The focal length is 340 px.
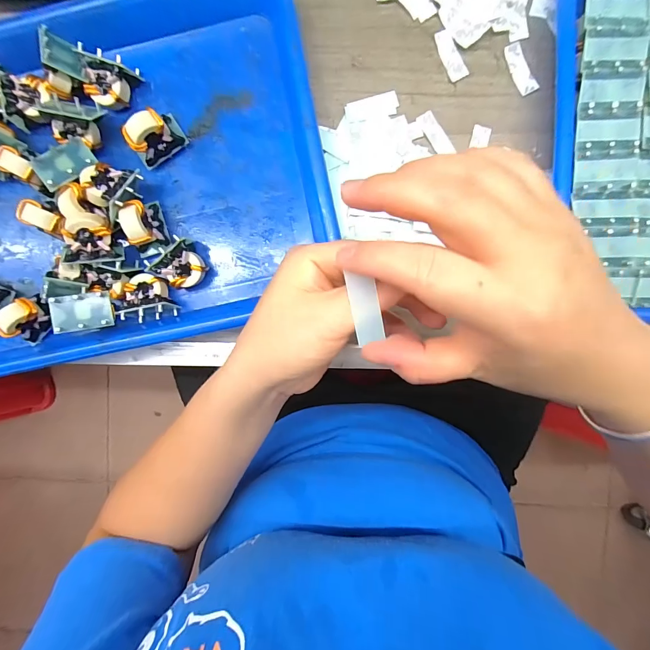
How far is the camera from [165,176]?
10.60 inches

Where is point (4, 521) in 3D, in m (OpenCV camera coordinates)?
(-1.166, 0.715, 1.221)

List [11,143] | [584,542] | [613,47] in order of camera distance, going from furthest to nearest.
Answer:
1. [584,542]
2. [11,143]
3. [613,47]

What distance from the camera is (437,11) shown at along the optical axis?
25.2 centimetres

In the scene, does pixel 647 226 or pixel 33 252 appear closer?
pixel 647 226

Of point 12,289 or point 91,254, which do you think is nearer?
point 91,254

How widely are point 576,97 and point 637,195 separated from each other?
0.254ft

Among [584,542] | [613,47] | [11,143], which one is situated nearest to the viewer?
[613,47]

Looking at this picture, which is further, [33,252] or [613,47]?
[33,252]

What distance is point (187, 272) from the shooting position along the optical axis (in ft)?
0.844

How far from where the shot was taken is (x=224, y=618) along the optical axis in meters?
0.161

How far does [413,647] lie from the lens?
0.515 feet

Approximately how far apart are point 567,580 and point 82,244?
66.5cm

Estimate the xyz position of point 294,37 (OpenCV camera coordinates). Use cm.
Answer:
(-2.1, -20.2, 23.6)

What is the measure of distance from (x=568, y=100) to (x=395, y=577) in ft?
1.049

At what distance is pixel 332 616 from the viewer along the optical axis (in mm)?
166

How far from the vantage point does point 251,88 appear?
261 mm

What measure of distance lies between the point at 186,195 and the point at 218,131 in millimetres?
56

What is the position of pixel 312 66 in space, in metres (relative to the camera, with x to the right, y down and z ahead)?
(-0.010, -0.199, 0.258)

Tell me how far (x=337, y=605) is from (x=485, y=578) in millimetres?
81

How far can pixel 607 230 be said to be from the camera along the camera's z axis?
21.9 cm

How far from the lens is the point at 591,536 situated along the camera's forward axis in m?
0.436

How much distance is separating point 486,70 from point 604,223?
145 mm
